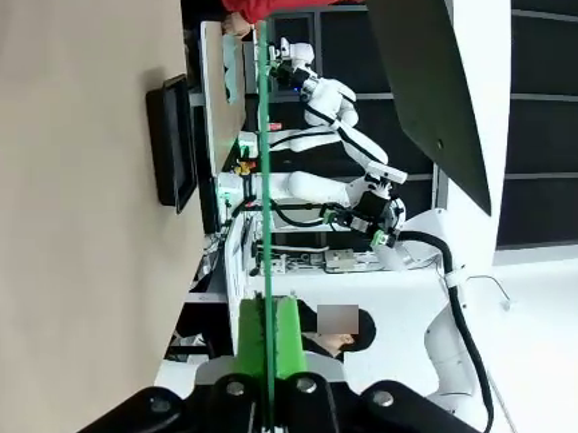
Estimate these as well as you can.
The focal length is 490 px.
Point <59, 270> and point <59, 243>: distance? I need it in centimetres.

2.2 centimetres.

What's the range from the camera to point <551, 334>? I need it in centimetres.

390.9 centimetres.

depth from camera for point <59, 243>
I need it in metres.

0.370 metres.

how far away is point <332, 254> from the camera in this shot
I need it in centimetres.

528.0 centimetres.

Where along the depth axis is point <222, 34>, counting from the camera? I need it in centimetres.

199.0 centimetres.

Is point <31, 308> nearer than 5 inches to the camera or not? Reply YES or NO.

NO.

